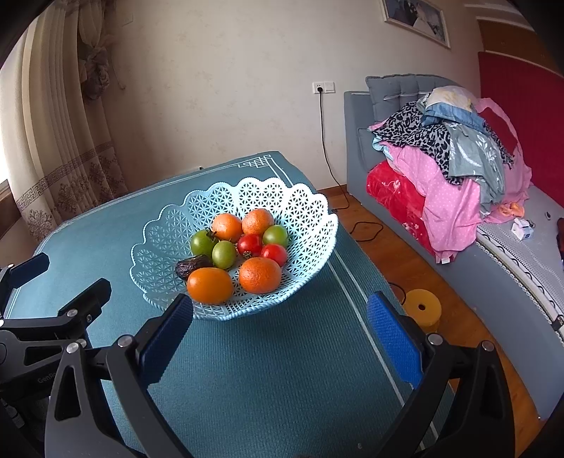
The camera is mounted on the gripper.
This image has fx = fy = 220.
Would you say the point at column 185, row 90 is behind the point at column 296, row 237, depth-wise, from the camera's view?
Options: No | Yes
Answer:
Yes
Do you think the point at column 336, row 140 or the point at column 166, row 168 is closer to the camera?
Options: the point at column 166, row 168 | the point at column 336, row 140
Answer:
the point at column 166, row 168
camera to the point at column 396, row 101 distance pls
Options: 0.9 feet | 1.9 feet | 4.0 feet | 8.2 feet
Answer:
4.0 feet
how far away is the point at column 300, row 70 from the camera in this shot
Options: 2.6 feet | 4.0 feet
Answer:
4.0 feet
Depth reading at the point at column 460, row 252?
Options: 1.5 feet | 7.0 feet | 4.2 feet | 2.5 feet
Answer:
2.5 feet
